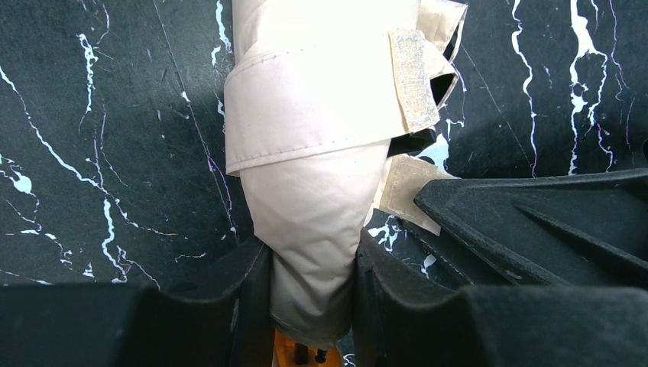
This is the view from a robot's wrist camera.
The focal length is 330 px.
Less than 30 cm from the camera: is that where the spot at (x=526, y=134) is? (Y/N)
Y.

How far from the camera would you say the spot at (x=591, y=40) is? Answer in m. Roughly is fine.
Roughly 0.17 m.

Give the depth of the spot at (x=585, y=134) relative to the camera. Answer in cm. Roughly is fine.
Roughly 18 cm.

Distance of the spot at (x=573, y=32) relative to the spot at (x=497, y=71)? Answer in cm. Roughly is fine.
Roughly 5 cm.

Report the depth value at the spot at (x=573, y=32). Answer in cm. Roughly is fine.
Roughly 16 cm.

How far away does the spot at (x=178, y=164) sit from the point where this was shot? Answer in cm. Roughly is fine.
Roughly 14 cm.

